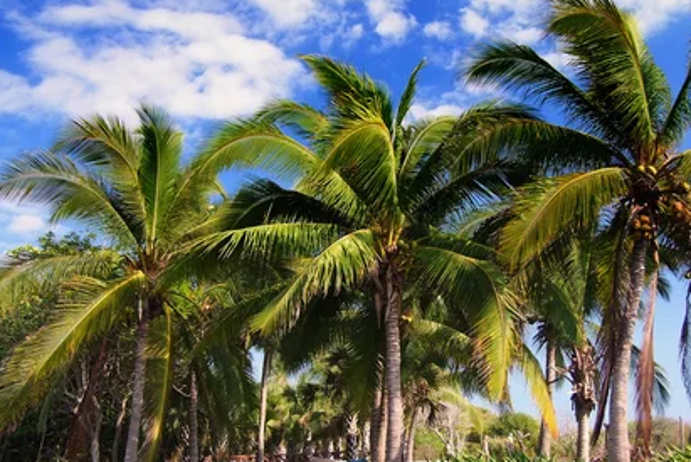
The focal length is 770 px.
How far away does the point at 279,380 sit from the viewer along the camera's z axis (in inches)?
1706

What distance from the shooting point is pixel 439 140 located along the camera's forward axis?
17.5 m

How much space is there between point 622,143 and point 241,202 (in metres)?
8.22

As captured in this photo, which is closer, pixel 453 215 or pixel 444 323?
pixel 453 215

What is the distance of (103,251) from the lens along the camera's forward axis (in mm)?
20137

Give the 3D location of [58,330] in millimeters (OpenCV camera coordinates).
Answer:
(-6201, 2149, 16893)

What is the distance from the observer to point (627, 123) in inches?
588

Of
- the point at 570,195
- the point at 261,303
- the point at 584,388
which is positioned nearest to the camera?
the point at 570,195

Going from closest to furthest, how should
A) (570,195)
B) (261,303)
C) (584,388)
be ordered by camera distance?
1. (570,195)
2. (261,303)
3. (584,388)

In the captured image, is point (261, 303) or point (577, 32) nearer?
point (577, 32)

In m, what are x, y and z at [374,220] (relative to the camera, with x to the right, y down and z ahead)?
(0.64, -0.22, 17.13)

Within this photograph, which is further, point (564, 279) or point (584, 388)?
point (584, 388)

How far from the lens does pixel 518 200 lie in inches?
566

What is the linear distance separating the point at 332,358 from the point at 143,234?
1486 cm

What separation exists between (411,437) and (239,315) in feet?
69.2

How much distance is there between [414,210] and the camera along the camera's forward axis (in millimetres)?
17437

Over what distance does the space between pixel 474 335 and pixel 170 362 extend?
26.4ft

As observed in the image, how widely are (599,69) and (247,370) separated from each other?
563 inches

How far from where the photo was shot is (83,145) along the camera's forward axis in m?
19.3

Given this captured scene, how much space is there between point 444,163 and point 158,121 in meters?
7.16

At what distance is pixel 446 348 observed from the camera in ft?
83.7

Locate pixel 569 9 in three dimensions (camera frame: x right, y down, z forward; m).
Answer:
(4.05, -4.01, 13.89)

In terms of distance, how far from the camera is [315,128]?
703 inches
